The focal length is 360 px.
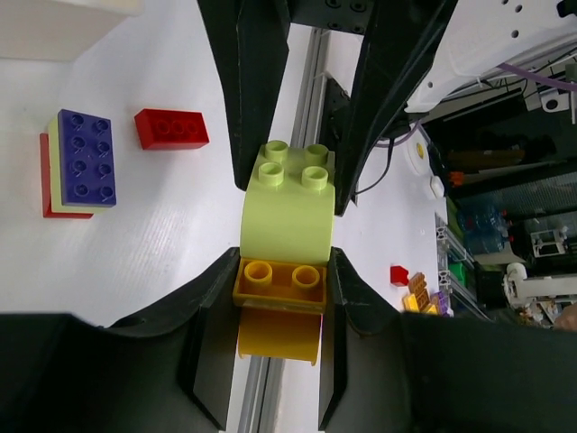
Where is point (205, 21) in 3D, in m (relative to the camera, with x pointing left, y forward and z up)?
(0.027, 0.112, 0.063)

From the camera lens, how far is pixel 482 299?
0.992 metres

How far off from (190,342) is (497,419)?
62 millimetres

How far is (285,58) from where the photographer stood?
0.153m

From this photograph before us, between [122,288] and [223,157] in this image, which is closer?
[122,288]

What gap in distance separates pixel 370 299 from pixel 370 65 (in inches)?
2.67

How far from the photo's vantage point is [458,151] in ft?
14.062

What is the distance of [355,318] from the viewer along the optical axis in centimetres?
7.5

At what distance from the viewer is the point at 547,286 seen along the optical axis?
3.120 ft

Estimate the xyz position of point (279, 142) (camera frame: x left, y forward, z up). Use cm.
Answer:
(0.4, 14.3, 3.1)

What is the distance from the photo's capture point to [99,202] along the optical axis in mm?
236

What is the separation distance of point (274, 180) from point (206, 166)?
10.38 inches

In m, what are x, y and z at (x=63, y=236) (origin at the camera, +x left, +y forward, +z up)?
(0.164, 0.256, -0.012)

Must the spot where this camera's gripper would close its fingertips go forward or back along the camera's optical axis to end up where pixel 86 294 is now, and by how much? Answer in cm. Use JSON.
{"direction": "forward", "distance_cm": 11.0}

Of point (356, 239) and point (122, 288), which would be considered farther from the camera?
point (356, 239)

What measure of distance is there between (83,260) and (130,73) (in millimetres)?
178

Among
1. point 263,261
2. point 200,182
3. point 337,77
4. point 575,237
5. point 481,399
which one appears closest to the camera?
point 481,399

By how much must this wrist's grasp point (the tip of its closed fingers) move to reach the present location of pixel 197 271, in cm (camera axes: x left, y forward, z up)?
(8.1, 18.9, -3.3)

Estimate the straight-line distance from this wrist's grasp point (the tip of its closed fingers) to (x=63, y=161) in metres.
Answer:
0.166

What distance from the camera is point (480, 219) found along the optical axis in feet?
13.949

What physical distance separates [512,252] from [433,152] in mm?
4035

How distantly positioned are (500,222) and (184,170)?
4.687 meters

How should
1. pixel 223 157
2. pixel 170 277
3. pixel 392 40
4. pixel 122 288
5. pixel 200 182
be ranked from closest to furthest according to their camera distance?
pixel 392 40
pixel 122 288
pixel 170 277
pixel 200 182
pixel 223 157

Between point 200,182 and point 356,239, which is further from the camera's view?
point 356,239

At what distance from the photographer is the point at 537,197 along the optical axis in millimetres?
4076

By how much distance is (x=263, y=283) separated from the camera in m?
0.117

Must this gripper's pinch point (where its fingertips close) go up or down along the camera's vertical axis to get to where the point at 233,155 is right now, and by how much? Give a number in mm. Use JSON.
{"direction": "up", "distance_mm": 42}
